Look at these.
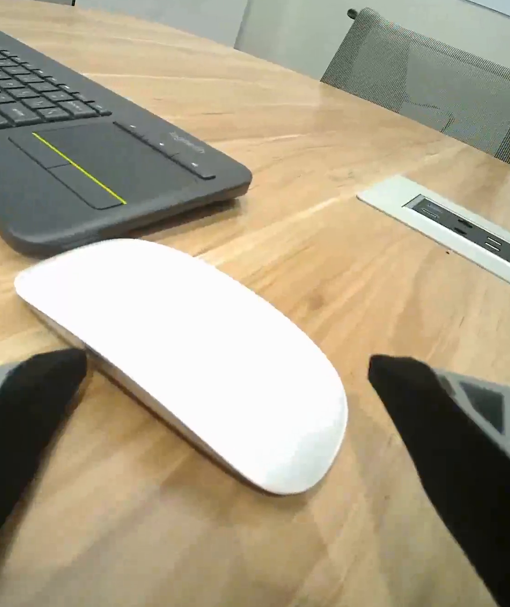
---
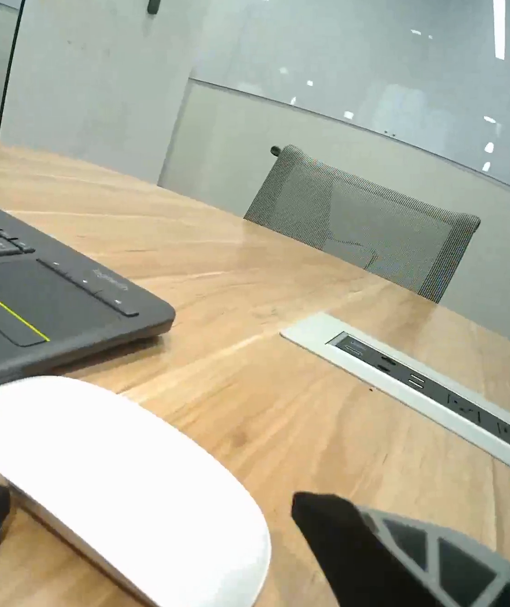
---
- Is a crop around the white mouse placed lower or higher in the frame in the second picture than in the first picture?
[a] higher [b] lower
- b
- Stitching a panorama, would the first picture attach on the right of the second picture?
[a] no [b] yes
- a
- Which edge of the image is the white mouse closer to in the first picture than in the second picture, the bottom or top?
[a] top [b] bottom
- a
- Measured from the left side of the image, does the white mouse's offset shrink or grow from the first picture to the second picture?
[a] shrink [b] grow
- a
